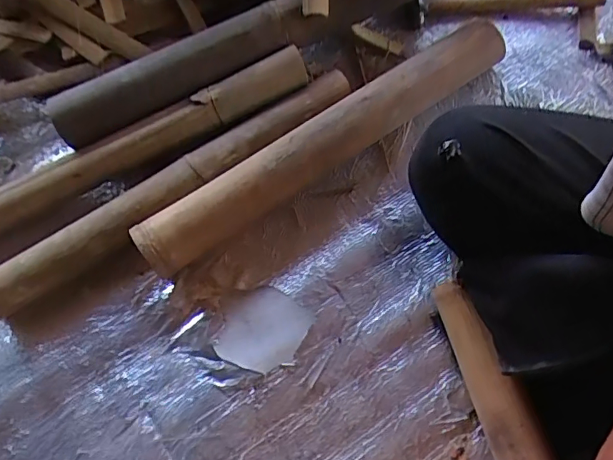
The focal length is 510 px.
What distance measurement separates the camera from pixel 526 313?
466mm

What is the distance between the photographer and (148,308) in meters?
0.62

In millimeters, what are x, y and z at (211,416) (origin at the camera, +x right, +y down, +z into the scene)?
(-106, 208, 569)

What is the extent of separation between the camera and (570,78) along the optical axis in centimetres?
69.0

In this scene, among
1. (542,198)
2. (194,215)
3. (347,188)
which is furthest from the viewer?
(347,188)

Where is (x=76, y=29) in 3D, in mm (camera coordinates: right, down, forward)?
(-309, -270, 687)

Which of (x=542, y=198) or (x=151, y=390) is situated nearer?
(x=542, y=198)

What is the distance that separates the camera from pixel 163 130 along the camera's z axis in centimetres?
61.8

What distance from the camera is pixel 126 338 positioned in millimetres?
612

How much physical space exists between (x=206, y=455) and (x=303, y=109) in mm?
423

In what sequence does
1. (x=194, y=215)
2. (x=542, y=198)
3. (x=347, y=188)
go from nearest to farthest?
(x=542, y=198), (x=194, y=215), (x=347, y=188)

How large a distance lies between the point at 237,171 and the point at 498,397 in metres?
0.38

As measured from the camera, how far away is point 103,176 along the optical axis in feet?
2.17

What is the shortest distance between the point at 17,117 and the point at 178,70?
27.9 centimetres

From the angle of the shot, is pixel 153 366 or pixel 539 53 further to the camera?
pixel 539 53

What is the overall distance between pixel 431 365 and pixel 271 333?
190 mm

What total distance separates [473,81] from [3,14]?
65.6 centimetres

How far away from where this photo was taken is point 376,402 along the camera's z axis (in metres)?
0.59

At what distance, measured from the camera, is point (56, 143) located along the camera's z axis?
0.69m

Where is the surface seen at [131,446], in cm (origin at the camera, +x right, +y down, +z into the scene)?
(-19.4, 24.0, 56.5)

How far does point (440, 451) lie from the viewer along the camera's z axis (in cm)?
56.9

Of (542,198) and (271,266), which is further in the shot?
(271,266)

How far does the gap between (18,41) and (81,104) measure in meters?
0.15
